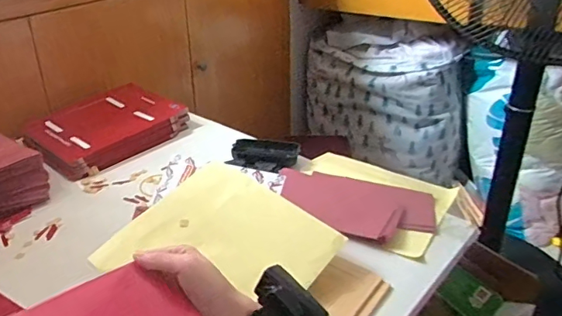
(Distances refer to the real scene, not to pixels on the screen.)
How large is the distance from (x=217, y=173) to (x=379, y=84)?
94.5cm

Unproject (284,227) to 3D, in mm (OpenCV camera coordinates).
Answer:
(1, 84, 598)

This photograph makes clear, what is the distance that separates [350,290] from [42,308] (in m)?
0.343

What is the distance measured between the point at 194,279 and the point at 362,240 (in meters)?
0.272

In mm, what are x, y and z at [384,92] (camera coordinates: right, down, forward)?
(306, -201, 1498)

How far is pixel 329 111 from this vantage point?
1641 mm

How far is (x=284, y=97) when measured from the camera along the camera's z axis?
1698 millimetres

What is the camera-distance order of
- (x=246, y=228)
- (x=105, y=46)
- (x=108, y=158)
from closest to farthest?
(x=246, y=228) < (x=108, y=158) < (x=105, y=46)

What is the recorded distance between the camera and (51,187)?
2.363ft

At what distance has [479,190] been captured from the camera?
159.2 centimetres

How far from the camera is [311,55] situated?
1.602 m

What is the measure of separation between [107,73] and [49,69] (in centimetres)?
14.4

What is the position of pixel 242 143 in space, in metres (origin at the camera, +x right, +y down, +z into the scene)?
(-0.071, -0.026, 0.837)

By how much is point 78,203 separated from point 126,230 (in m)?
0.169

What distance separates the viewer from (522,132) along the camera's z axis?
3.737 ft

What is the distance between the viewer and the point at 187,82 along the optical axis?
122.5 centimetres

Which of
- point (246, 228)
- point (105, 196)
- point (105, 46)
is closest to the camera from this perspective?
point (246, 228)

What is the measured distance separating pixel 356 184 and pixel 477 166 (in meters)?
0.986

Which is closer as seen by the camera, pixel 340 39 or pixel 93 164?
pixel 93 164

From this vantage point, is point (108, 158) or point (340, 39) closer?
point (108, 158)

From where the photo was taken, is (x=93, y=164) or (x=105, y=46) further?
(x=105, y=46)

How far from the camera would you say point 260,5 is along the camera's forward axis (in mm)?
1527

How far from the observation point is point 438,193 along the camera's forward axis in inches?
30.24
